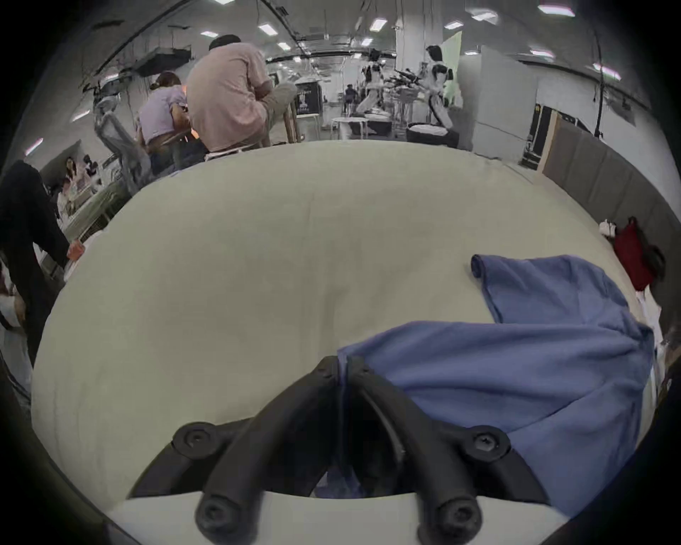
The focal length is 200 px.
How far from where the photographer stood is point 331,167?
1.303ft

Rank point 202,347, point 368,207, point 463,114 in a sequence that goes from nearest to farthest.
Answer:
1. point 202,347
2. point 368,207
3. point 463,114

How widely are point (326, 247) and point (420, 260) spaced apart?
0.338 ft

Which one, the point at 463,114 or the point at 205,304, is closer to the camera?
the point at 205,304

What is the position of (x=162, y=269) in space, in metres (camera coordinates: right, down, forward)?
(-0.247, -0.005, 0.209)

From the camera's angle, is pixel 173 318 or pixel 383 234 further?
pixel 383 234

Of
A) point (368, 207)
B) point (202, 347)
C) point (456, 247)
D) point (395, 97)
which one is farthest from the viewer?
point (395, 97)

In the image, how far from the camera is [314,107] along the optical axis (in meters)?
4.868

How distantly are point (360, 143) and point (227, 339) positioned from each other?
65.7 cm

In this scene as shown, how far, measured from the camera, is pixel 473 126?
185.7 centimetres

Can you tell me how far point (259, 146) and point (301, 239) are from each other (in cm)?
105.3

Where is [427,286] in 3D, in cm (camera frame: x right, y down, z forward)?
(8.2, 1.3, 18.1)

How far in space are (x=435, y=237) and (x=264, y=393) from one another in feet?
0.789

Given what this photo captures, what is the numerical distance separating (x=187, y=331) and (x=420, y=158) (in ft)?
1.984

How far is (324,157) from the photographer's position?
451 mm

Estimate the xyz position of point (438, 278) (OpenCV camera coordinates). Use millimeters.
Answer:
(98, 6, 187)

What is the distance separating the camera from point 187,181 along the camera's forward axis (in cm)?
45.6

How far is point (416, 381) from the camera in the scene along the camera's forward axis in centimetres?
11.2

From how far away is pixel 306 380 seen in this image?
83mm

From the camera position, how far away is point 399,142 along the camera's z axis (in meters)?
0.594

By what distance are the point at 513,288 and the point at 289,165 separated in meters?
0.479

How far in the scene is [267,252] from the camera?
8.59 inches

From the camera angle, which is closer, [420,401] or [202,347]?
[420,401]
